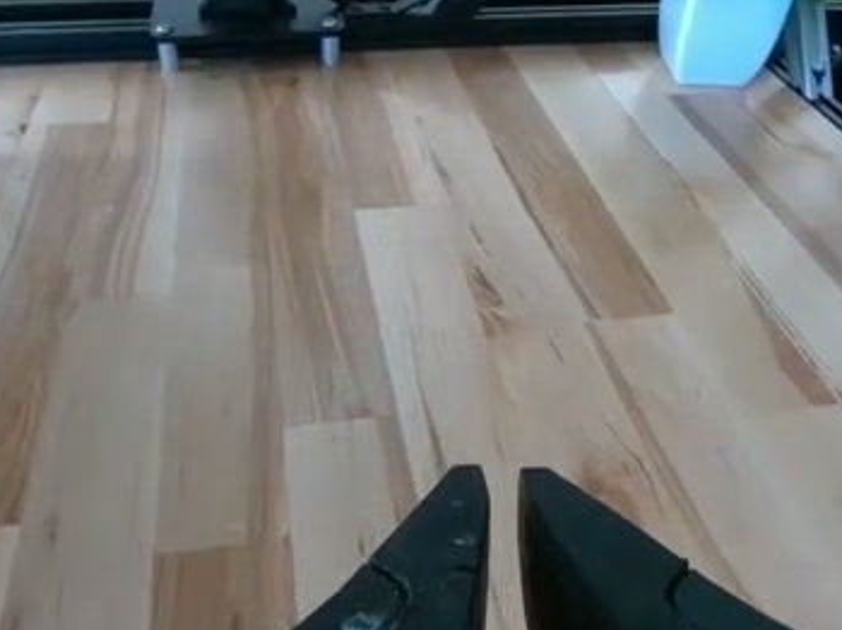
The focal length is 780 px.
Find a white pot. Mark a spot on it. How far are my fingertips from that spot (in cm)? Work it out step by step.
Where the fingertips would meet: at (506, 519), depth ≈ 11.0 cm
White pot: at (720, 15), depth ≈ 47.9 cm
Forward = object depth - fingertip depth = 47.9 - 11.0 = 36.9 cm
Right of the fingertips ≈ 16.7 cm
Down from the fingertips ≈ -24.6 cm
Straight-line distance = √(forward² + right² + down²) = √(36.9² + 16.7² + (-24.6)²) = 47.4 cm
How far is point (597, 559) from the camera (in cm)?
7.6
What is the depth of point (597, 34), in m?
0.571
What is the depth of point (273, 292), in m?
0.350
